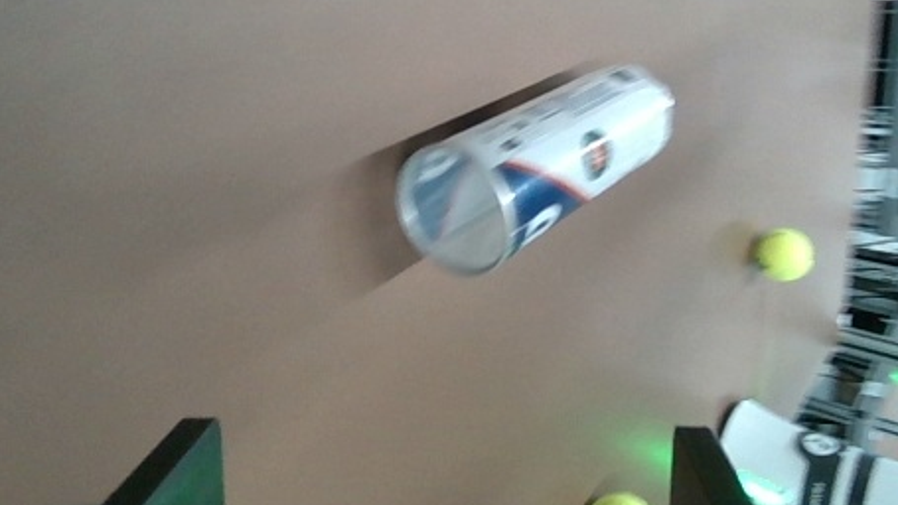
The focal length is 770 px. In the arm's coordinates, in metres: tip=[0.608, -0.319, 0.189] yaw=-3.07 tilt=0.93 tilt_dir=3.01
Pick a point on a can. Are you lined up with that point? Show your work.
Can: pixel (539, 168)
Where the gripper would land, going straight down: (47, 280)
Offset right in the image ≈ 0.229 m
Offset up in the image ≈ 0.004 m
Image right, in the arm's axes = (cos(yaw), sin(yaw)) = (cos(-3.07), sin(-3.07)) = (-0.997, -0.072)
Image up, in the arm's axes = (-sin(yaw), cos(yaw)) = (0.072, -0.997)
Move = offset right · image right + offset up · image up = 0.229 · (-0.997, -0.072) + 0.004 · (0.072, -0.997) = (-0.228, -0.020) m
Goal = tip + move = (0.608, -0.319) + (-0.228, -0.020) = (0.380, -0.339) m
Distance to move = √((-0.228)² + (-0.020)²) = 0.229 m
Lined up (within 0.02 m)? 0.229 ≥ 0.02, so no
